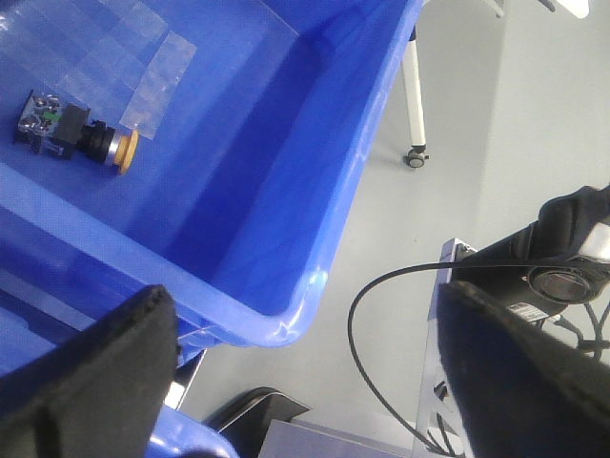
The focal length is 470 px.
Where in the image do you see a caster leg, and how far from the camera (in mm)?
(415,154), 1648 mm

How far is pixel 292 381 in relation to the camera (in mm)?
1135

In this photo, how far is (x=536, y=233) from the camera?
46.3 cm

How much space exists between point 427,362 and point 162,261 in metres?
0.432

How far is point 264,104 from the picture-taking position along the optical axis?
1.597ft

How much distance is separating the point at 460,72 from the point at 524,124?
36.4cm

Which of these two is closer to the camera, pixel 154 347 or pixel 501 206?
pixel 154 347

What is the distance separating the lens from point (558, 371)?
0.073 m

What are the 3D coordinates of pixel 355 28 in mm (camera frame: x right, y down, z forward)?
(53, -194, 505)

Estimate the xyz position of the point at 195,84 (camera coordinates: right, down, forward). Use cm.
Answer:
(-10.4, -11.9, 44.7)

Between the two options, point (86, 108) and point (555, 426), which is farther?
point (86, 108)

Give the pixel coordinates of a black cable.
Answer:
(350, 319)

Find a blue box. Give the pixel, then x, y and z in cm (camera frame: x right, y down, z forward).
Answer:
[315, 191], at (0.6, -1.3, 31.7)

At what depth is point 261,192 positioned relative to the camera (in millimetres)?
444

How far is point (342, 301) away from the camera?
50.94 inches

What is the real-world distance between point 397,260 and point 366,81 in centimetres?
113.4

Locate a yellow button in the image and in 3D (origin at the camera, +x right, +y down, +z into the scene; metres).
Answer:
(122,154), at (-0.139, -0.042, 0.360)

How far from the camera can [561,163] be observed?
6.656 feet

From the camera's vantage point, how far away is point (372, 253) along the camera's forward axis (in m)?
1.411

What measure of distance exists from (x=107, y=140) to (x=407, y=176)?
4.432 feet
